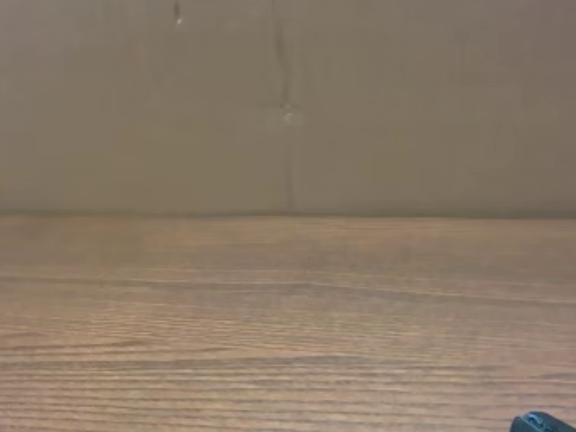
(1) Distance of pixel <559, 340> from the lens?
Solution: about 41.1 centimeters
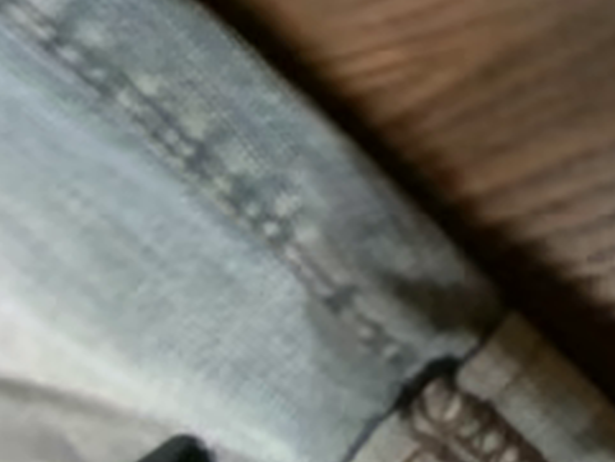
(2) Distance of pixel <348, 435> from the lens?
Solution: about 13.3 centimeters
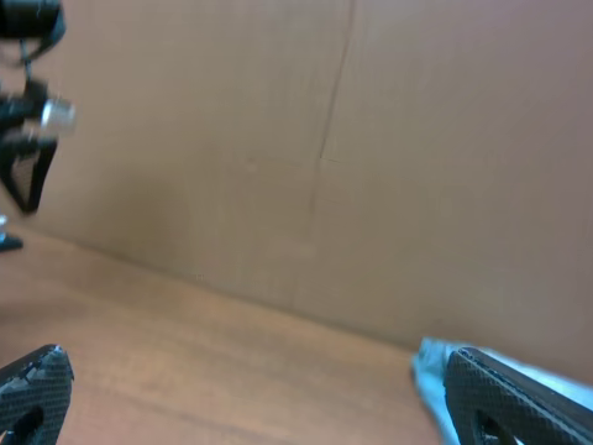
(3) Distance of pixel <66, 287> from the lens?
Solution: about 58.5 centimeters
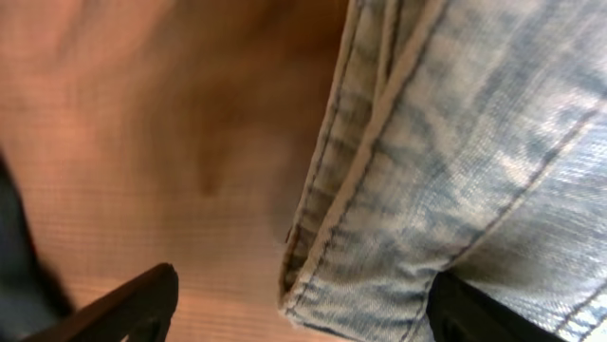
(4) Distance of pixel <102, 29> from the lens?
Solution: about 9.6 centimeters
